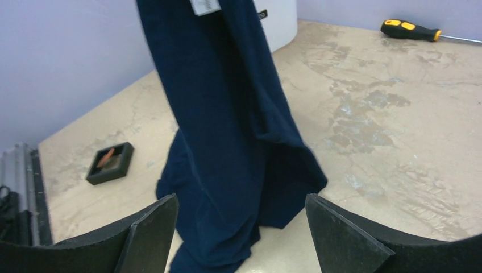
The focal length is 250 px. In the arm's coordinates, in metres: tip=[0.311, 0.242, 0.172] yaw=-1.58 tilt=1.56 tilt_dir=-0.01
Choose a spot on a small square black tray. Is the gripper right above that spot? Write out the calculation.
Small square black tray: at (99, 176)
Going straight down, the gripper lands: below the picture
Error right in the picture ≈ -0.295 m
Error up in the picture ≈ 0.190 m
Picture right, in the arm's axes = (cos(yaw), sin(yaw)) = (cos(-1.58), sin(-1.58)) = (-0.009, -1.000)
Picture up, in the arm's axes = (-sin(yaw), cos(yaw)) = (1.000, -0.009)
Move = error right · picture right + error up · picture up = -0.295 · (-0.009, -1.000) + 0.190 · (1.000, -0.009) = (0.193, 0.293) m
Target = tip + move = (0.311, 0.242) + (0.193, 0.293) = (0.504, 0.535) m
Length of the move = √(0.193² + 0.293²) = 0.351 m
Lined up (within 0.02 m)? 0.351 ≥ 0.02, so no
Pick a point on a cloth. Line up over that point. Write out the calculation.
Cloth: at (241, 173)
Going straight down, the gripper lands: below the picture
Error right in the picture ≈ -0.015 m
Error up in the picture ≈ 0.067 m
Picture right, in the arm's axes = (cos(yaw), sin(yaw)) = (cos(-1.58), sin(-1.58)) = (-0.009, -1.000)
Picture up, in the arm's axes = (-sin(yaw), cos(yaw)) = (1.000, -0.009)
Move = error right · picture right + error up · picture up = -0.015 · (-0.009, -1.000) + 0.067 · (1.000, -0.009) = (0.067, 0.014) m
Target = tip + move = (0.311, 0.242) + (0.067, 0.014) = (0.378, 0.256) m
Length of the move = √(0.067² + 0.014²) = 0.068 m
Already lined up (within 0.02 m)? 0.068 ≥ 0.02, so no
